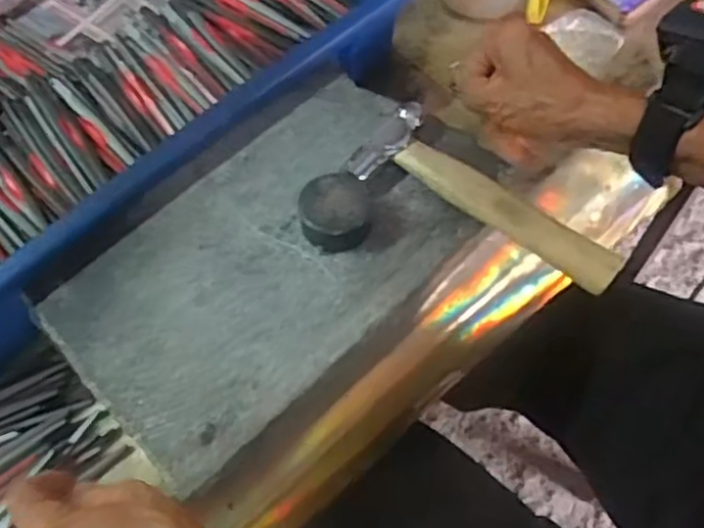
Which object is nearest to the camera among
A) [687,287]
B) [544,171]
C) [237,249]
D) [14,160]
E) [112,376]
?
[112,376]

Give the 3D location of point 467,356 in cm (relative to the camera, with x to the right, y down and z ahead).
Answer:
(7.4, 6.0, 47.1)

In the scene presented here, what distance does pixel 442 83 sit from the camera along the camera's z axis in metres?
0.522

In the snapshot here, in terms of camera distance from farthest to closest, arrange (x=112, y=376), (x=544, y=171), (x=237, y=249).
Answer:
(x=544, y=171) → (x=237, y=249) → (x=112, y=376)

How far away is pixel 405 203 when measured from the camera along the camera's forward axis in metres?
0.405

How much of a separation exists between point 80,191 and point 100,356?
121 mm

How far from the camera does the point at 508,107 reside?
437 mm

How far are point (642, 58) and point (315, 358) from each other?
0.338m

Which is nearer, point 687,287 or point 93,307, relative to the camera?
point 93,307

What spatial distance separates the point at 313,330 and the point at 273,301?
0.087 ft

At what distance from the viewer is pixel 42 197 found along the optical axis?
434mm

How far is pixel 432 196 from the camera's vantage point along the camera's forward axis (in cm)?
40.5

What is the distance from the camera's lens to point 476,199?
1.276ft

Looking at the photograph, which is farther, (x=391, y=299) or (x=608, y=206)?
(x=608, y=206)

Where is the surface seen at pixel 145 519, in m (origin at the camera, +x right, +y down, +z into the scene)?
(-0.089, 0.110, 0.310)

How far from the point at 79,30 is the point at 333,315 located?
325mm

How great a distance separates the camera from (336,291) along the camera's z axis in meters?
0.380

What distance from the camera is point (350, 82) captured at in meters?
0.448

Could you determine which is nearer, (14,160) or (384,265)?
(384,265)

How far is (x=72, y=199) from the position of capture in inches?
17.10

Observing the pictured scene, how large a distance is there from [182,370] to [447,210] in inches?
6.42

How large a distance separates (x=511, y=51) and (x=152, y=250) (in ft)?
0.774

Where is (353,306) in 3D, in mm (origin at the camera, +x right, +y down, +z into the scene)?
(0, 22, 376)
